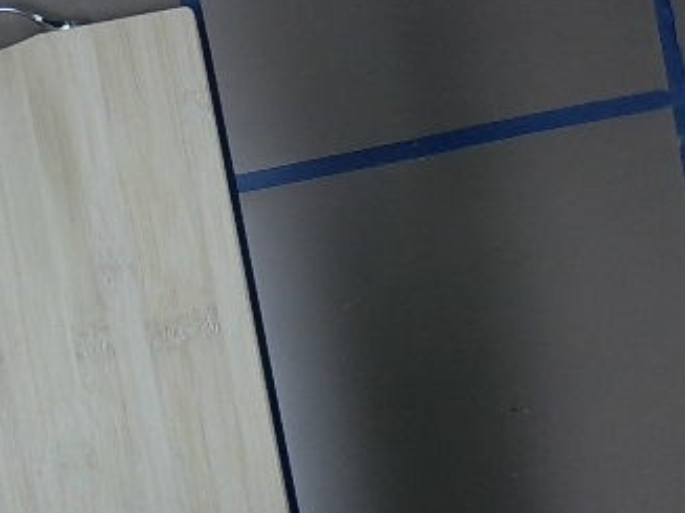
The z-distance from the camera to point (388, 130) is 51 centimeters.
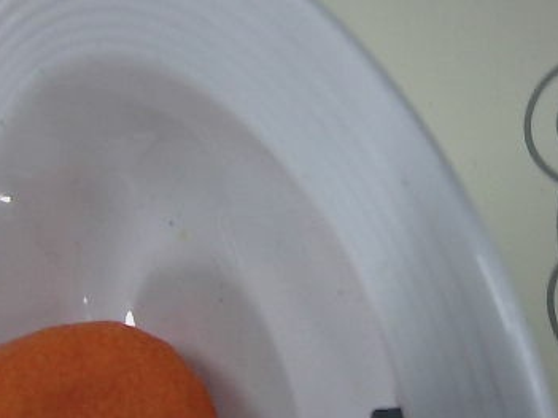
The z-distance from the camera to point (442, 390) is 11 centimeters.
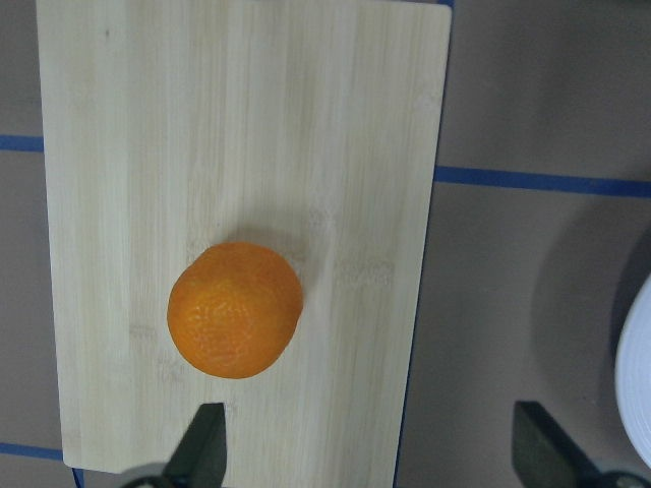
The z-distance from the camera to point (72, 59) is 28 centimeters.
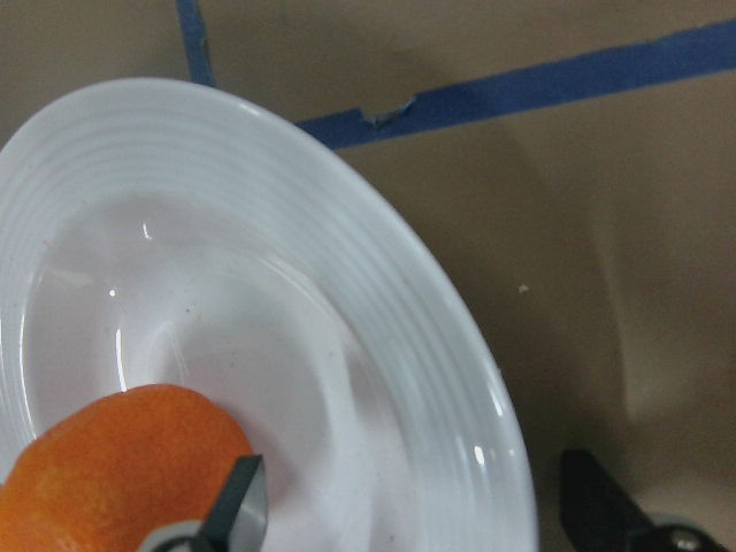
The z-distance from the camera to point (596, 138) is 12 centimeters.
